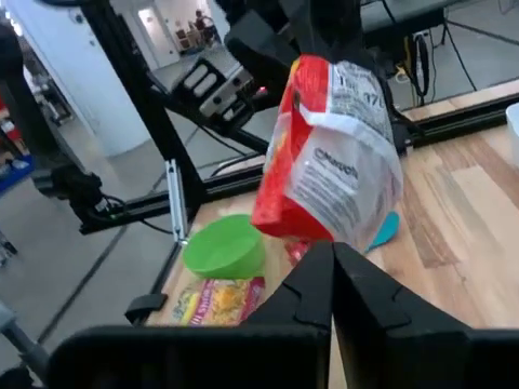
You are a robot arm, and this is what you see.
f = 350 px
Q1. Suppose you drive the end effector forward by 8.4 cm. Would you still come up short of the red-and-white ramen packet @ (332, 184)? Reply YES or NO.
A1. NO

